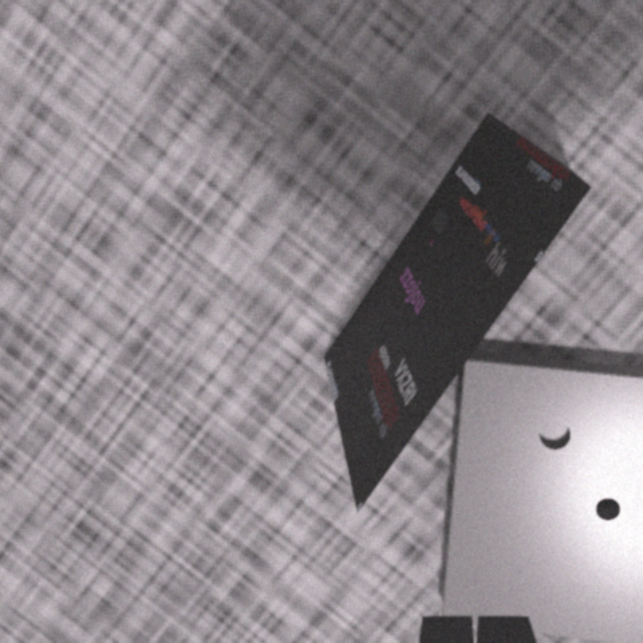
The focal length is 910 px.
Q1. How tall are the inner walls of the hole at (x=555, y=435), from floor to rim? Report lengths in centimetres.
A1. approx. 0.4 cm

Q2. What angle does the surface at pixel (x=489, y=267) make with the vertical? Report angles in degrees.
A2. approx. 20 degrees

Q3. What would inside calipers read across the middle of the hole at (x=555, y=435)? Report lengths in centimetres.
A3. approx. 0.9 cm

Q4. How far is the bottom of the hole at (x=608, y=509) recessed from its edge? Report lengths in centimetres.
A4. approx. 1.0 cm

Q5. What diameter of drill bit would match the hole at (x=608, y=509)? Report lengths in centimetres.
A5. approx. 0.8 cm

